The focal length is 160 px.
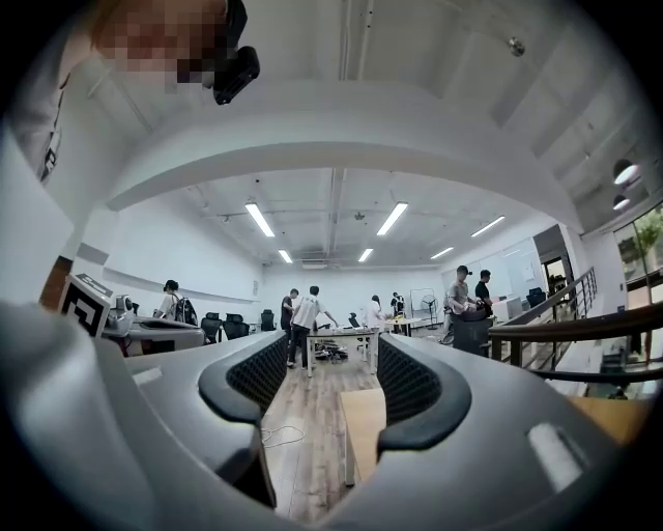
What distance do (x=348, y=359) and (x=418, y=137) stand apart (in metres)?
4.072

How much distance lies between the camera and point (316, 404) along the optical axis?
59.91 inches

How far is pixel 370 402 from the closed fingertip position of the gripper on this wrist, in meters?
0.801

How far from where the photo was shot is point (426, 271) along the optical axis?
6.198 meters

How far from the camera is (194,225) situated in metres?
2.786

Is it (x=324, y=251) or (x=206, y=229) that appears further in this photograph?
(x=324, y=251)

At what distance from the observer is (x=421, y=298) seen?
5.927 meters

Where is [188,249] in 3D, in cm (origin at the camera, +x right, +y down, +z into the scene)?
(-300.8, -22.7, 263.3)

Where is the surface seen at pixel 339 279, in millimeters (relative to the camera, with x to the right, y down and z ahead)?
(348, 753, 6051)

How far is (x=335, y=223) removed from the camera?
4230mm

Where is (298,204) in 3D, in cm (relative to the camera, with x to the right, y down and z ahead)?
(-71.6, -126.0, 341.4)

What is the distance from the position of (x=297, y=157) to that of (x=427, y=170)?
957mm

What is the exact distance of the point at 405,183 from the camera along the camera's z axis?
9.996 ft

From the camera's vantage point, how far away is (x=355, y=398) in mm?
625

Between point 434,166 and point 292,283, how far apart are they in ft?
19.099

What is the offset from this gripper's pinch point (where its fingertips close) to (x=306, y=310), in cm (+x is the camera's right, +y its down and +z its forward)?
(-48.8, 97.7, 298.2)

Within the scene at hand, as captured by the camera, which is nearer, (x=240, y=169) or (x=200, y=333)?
(x=200, y=333)

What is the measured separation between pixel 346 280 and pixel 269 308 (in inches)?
125.82

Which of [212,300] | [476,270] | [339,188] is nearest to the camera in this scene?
[339,188]

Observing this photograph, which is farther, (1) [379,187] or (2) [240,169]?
(1) [379,187]

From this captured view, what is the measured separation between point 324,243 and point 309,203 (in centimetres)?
204.9

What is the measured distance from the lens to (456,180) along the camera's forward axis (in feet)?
3.414

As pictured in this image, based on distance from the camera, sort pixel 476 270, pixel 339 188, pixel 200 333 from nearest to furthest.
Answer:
pixel 200 333 < pixel 339 188 < pixel 476 270

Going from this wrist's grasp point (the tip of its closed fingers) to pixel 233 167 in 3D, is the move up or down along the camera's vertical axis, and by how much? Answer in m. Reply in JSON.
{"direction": "up", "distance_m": 0.704}

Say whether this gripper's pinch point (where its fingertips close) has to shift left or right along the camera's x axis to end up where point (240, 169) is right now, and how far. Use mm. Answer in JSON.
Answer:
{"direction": "left", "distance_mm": 628}

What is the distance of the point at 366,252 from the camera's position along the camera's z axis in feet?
16.192

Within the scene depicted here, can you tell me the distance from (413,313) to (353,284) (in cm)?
282.2
